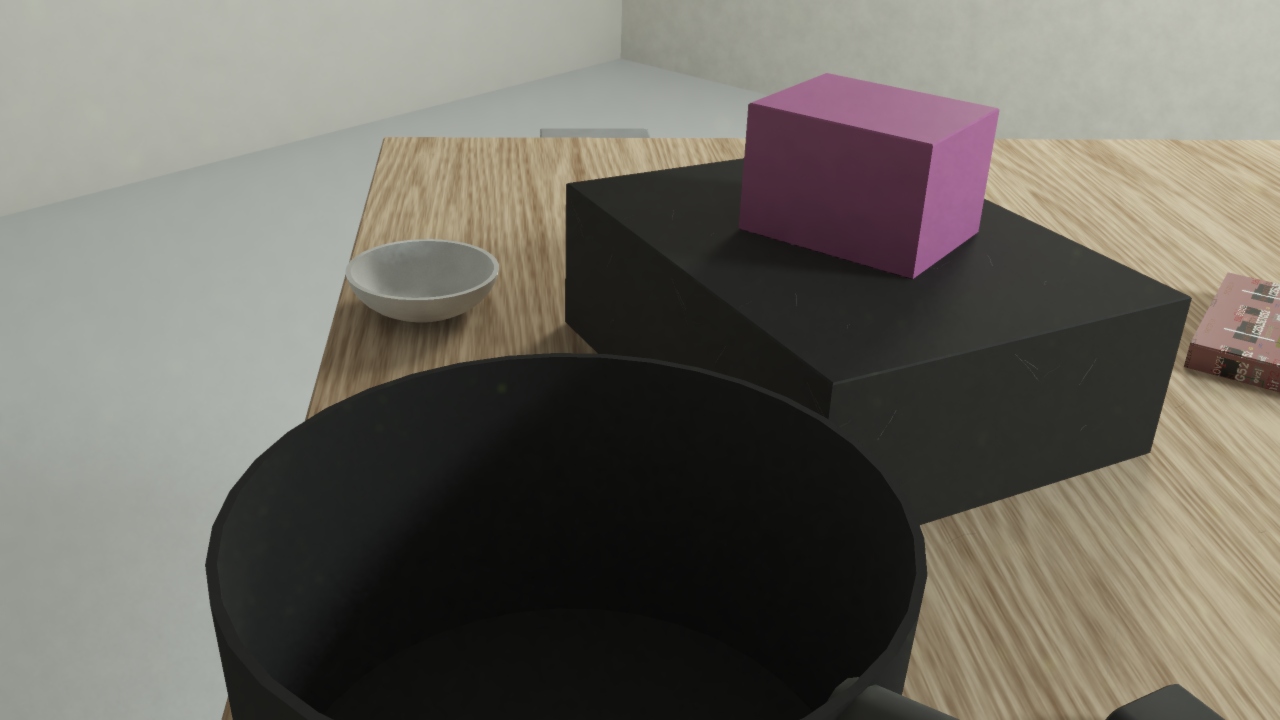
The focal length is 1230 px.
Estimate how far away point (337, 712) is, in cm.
43.2
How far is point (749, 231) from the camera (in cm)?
62.3
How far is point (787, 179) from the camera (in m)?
0.599
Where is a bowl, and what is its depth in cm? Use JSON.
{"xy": [422, 278], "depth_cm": 75.5}
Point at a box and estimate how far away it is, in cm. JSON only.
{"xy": [880, 350], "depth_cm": 51.2}
